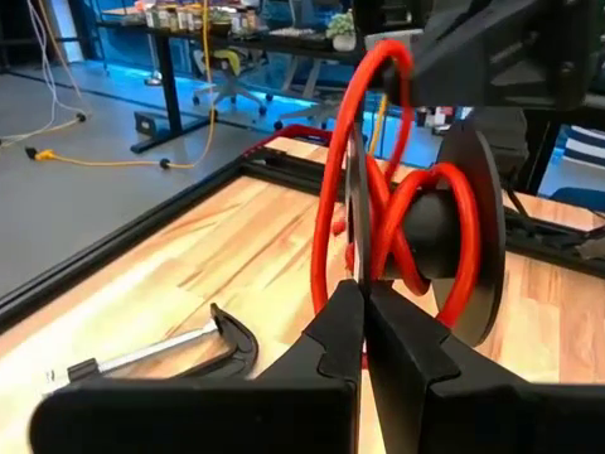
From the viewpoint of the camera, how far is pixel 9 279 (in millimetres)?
1731

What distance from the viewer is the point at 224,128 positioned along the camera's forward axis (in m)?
3.268

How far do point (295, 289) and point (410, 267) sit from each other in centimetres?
35.1

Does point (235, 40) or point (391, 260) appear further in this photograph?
point (235, 40)

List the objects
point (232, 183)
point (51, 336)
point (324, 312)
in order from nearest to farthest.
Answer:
point (324, 312) → point (51, 336) → point (232, 183)

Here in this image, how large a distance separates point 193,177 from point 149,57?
2.556 m

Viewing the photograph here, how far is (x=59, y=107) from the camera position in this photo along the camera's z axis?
11.729 ft

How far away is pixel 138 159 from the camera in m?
2.757

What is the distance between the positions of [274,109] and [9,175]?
1.957m

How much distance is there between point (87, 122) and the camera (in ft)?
10.848

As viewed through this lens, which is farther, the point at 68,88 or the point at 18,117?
the point at 68,88

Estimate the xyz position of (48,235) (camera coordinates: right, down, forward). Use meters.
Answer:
(-1.228, 0.040, 2.011)

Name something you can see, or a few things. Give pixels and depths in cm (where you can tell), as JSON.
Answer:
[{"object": "red cord", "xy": [332, 167]}, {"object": "black disc", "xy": [485, 215], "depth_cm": 11.4}]

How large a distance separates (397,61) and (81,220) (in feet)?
7.560

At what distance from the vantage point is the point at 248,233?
56.0cm

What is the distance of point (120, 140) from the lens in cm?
302.5

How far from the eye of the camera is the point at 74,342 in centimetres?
39.8

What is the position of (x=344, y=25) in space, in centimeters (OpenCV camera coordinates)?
(18.8, -88.6, 179.5)
